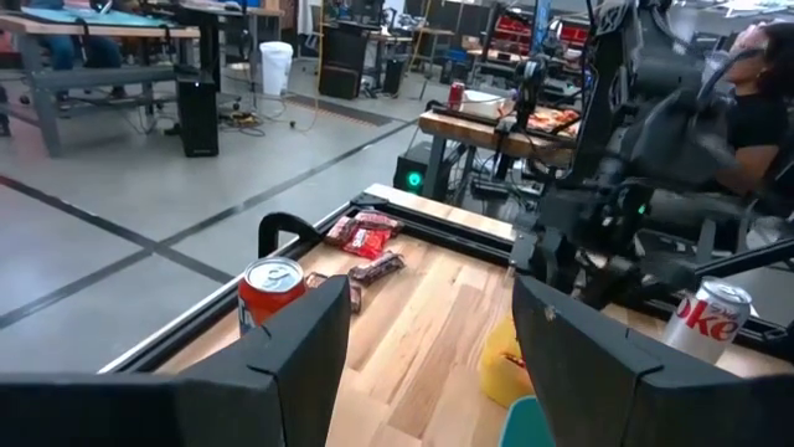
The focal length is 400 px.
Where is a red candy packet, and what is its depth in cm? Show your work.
Position in the image: (365, 243)
Endpoints: (348, 242), (385, 244)
Size in the image = sqrt((385 - 348)**2 + (244 - 242)**2) = 37 px
True size ~ 6.3 cm
Depth = focal length * true size / size in the image = 400 * 6.3 / 37 = 68.1 cm
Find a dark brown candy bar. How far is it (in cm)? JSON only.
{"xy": [387, 265], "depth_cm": 63.3}
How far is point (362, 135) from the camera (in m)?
4.394
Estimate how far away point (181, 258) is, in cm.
201.0
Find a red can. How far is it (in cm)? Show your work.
Position in the image: (271, 287)
Endpoints: (238, 307), (296, 265)
Size in the image = sqrt((296 - 238)**2 + (307 - 265)**2) = 72 px
True size ~ 6.7 cm
Depth = focal length * true size / size in the image = 400 * 6.7 / 72 = 37.2 cm
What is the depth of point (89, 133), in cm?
331.2
